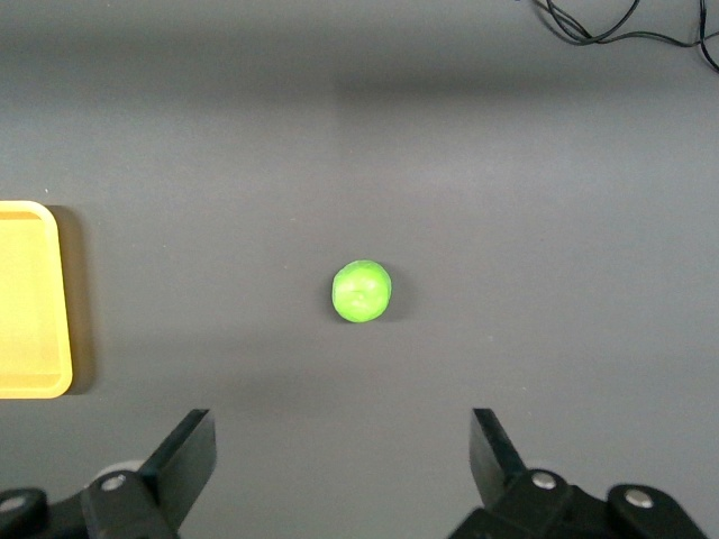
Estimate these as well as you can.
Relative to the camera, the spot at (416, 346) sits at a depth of 59.0cm.
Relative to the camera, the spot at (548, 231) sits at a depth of 56.6cm.
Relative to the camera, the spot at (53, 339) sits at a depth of 59.1cm.
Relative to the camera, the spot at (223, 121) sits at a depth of 55.3cm.
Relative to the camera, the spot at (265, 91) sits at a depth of 54.8cm.
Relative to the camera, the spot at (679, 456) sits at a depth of 60.6cm.
